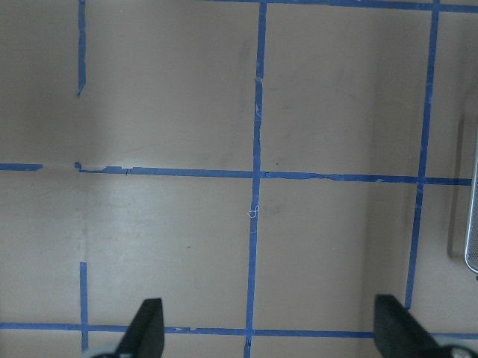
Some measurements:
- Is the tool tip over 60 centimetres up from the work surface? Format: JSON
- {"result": false}
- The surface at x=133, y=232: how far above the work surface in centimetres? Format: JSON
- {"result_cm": 0.0}
